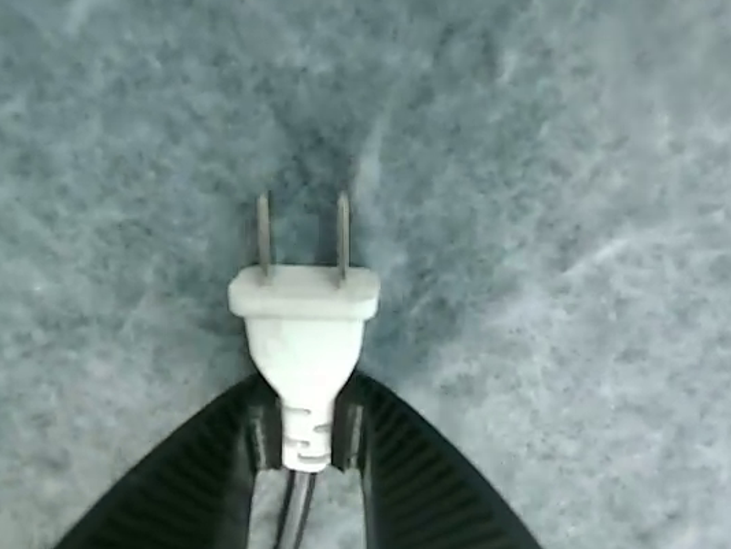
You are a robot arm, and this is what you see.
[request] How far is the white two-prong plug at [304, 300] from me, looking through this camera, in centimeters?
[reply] About 11cm
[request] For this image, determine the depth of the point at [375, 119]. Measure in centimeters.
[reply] About 12cm
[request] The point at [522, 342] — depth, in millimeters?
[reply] About 135mm
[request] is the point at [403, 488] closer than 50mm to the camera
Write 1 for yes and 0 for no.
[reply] 0
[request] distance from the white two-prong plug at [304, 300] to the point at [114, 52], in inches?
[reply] About 2in
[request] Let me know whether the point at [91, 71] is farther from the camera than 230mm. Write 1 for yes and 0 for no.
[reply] 0
